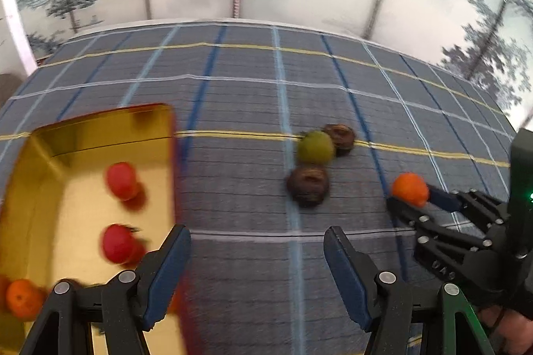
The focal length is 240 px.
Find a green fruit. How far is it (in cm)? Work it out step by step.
Position in the image: (316, 148)
Edge pixels: (297, 145), (334, 149)
Span in the image = √((334 - 297)² + (149 - 145)²) = 37 px
Real span ≈ 3.5 cm
Depth = focal length × real span / span in the image = 240 × 3.5 / 37 = 22.7 cm
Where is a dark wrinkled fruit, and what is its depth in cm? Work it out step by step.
Position in the image: (308, 181)
Edge pixels: (286, 186), (329, 186)
Span in the image = 329 - 286 = 43 px
Real span ≈ 3.6 cm
Depth = focal length × real span / span in the image = 240 × 3.6 / 43 = 20.1 cm
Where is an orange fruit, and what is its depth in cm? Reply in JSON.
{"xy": [410, 187], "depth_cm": 18.4}
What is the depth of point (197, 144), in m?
0.241
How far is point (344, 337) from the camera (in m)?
0.140
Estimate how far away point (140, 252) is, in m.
0.169
